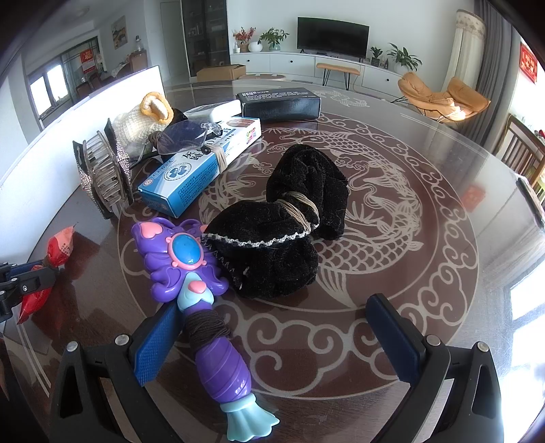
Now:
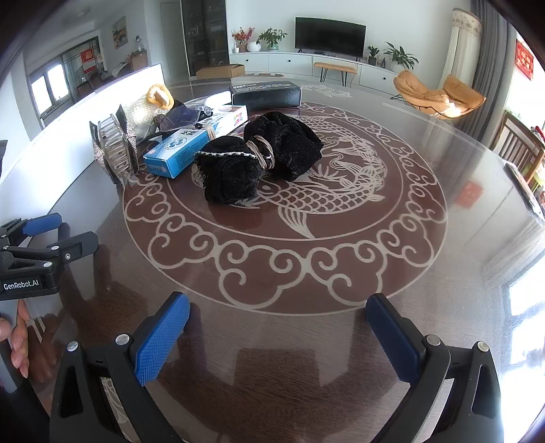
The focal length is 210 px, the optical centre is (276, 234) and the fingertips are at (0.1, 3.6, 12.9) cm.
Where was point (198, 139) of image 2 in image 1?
[205, 166]
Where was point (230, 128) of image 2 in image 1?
[242, 148]
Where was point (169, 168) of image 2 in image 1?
[171, 207]
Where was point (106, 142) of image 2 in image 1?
[94, 166]
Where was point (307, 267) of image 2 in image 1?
[349, 344]
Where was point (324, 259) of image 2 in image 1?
[366, 332]
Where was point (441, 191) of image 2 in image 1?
[471, 226]
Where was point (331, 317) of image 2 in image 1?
[372, 394]
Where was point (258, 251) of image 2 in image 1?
[294, 328]
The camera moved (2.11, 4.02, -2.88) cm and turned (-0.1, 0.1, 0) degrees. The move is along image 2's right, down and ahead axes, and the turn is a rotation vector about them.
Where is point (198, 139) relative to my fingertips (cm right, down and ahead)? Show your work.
Match in image 1: (205, 166)
Lens distortion: too large to triangulate
Depth by eye ≈ 18.7 cm
Right of the camera ≈ -7.9 cm
Down from the camera ≈ -9.6 cm
From the fingertips = (right, down, depth) − fingertips = (-7.9, -9.6, 18.7) − (0.1, 3.6, 12.9) = (-8.0, -13.2, 5.8) cm
Between the fingers? no
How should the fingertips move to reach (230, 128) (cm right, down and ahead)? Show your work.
Match in image 1: (242, 148)
Lens distortion: too large to triangulate
Depth by eye ≈ 22.7 cm
Right of the camera ≈ -5.6 cm
Down from the camera ≈ -12.7 cm
From the fingertips = (right, down, depth) − fingertips = (-5.6, -12.7, 22.7) − (0.1, 3.6, 12.9) = (-5.7, -16.3, 9.8) cm
Between the fingers? no
